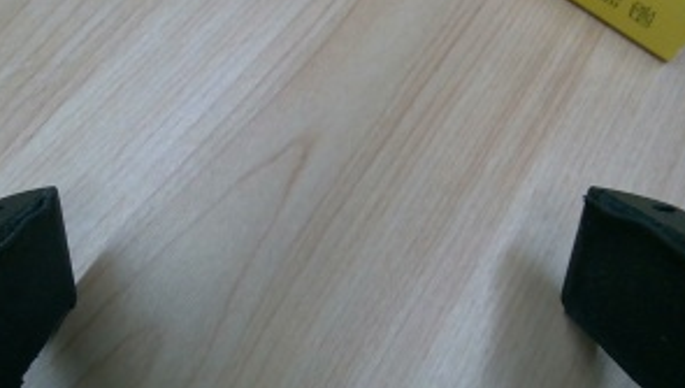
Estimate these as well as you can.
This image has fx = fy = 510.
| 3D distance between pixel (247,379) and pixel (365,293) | 2.7 cm |
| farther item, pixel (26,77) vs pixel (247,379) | pixel (26,77) |
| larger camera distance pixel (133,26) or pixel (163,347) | pixel (133,26) |
